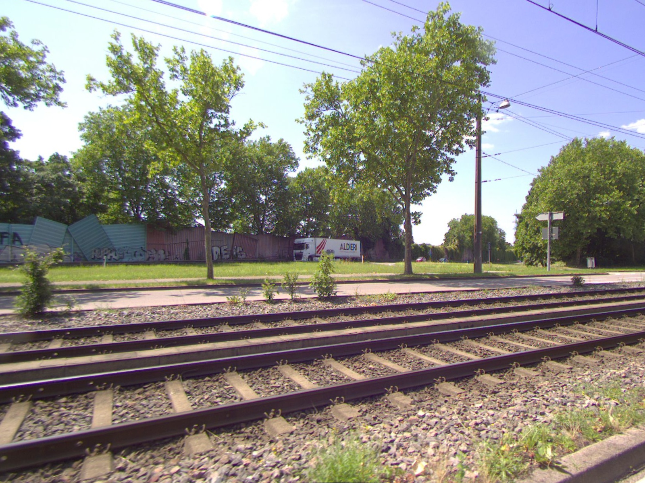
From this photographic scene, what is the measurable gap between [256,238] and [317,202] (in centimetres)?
1310

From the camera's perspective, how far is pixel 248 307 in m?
9.51

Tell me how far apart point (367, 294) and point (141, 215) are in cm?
4230

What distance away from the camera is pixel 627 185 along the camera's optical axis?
44.3m

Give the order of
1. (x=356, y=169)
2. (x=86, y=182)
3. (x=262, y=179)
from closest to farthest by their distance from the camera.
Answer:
1. (x=356, y=169)
2. (x=86, y=182)
3. (x=262, y=179)

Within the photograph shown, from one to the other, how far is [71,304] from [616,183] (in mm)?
53078

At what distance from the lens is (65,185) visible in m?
41.6

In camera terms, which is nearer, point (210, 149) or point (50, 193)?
point (210, 149)

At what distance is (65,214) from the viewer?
43.7 meters

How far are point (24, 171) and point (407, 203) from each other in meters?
40.2

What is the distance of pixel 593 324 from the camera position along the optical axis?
7.88 metres

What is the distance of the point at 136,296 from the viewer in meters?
12.3

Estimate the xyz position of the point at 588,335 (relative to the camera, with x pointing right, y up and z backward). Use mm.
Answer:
(4776, -1615, -6900)

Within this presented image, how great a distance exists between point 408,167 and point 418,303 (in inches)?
513

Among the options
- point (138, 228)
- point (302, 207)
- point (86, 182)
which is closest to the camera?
point (86, 182)

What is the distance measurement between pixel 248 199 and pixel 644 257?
56237mm

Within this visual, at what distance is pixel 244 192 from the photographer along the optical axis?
60.8 m

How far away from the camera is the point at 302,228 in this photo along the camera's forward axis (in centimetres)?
6789

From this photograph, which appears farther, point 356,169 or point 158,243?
point 158,243

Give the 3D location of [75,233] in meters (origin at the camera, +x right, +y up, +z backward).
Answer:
(-24.93, 0.80, -41.25)

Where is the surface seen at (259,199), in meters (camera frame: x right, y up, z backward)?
(-10.02, 6.42, -64.50)

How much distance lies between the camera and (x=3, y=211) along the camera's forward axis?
4078cm

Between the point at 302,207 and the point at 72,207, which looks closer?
the point at 72,207
